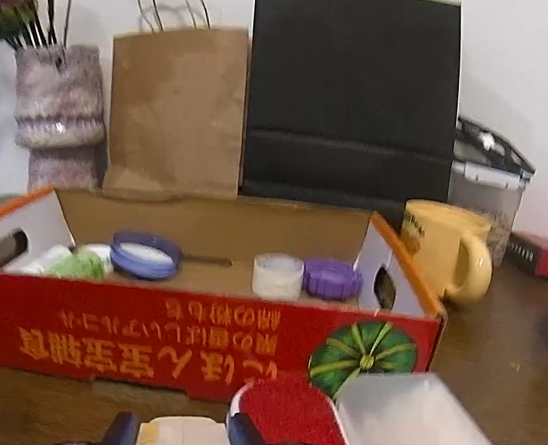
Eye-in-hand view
<question>Please report the distance between the lens and the point at (315, 199). (in cm) Reply in plain English.</question>
<answer>Close to 57.7 cm.</answer>
<question>Checking: how far is the point at (64, 156) from my camera right now? (in cm) Reply in plain English.</question>
<answer>Its depth is about 61.3 cm.</answer>
<question>Of the point at (72, 5) and the point at (302, 37), which has the smaller depth? Reply in plain English.</question>
<answer>The point at (302, 37) sits closer.</answer>
<question>I'm checking: the point at (370, 324) further than 40 cm from the camera?</question>
<answer>No.</answer>
<question>From the point at (302, 37), how far is the point at (72, 5)? (in cm) Reply in plain English.</question>
<answer>Close to 38.8 cm.</answer>
